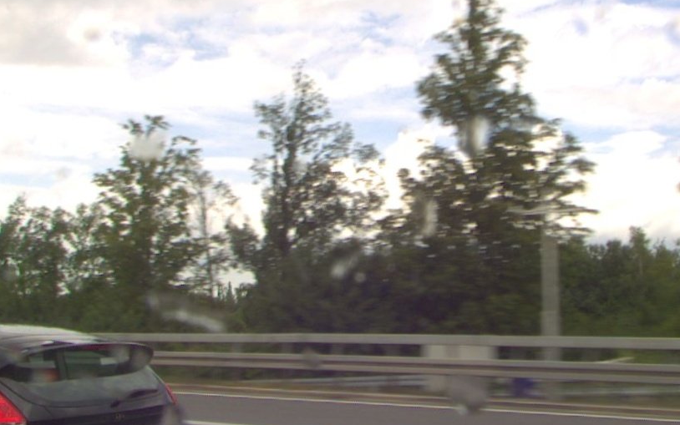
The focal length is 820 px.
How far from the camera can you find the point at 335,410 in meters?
13.4

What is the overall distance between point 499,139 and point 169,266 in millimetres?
18681

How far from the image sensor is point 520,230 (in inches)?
1153

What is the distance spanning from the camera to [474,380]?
16.0 meters

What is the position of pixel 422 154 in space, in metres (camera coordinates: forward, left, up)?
(31.25, -3.08, 2.03)

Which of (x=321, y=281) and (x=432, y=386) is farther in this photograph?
(x=321, y=281)

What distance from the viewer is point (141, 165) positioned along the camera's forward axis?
40.5 metres

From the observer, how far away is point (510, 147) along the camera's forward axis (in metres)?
31.0

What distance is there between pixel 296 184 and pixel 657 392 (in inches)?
1286

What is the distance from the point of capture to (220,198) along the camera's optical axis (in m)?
42.5

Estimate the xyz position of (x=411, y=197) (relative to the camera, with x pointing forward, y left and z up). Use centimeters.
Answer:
(3152, -272, 52)

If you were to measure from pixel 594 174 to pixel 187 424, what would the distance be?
99.7 ft

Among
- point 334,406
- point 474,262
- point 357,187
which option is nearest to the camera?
point 334,406

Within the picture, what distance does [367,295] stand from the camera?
30538 mm

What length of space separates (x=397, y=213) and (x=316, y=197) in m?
17.6

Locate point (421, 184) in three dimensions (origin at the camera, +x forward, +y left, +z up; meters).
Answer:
(31.62, -3.10, 1.01)

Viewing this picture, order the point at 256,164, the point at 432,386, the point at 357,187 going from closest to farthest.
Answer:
the point at 432,386 < the point at 256,164 < the point at 357,187

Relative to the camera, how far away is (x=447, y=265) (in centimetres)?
3237

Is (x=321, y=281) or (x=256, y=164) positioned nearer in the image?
(x=321, y=281)

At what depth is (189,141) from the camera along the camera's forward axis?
41996 millimetres

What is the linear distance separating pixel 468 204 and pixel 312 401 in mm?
15897

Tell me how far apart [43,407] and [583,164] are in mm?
30046
